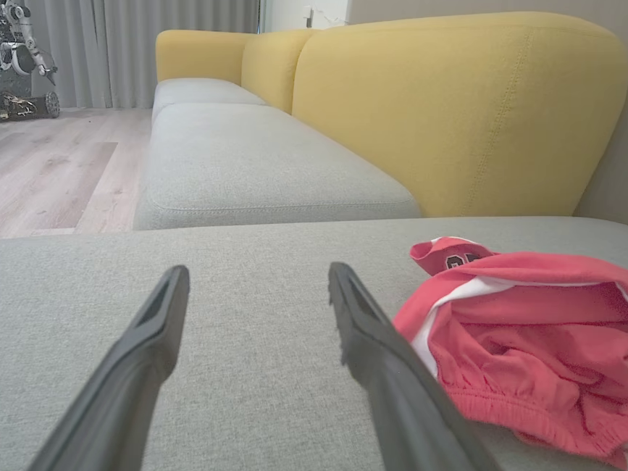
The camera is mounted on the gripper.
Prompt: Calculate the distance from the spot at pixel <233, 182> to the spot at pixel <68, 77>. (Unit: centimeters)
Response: around 339.9 centimeters

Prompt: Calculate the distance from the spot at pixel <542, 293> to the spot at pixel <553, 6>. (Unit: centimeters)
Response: around 90.0 centimeters

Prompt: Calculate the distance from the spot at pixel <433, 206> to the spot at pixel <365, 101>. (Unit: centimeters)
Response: around 40.6 centimeters

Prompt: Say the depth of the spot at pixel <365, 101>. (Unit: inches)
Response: around 40.3 inches

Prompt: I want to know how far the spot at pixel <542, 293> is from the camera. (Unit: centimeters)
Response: around 25.6 centimeters

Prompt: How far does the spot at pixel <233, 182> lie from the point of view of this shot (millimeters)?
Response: around 652 millimeters

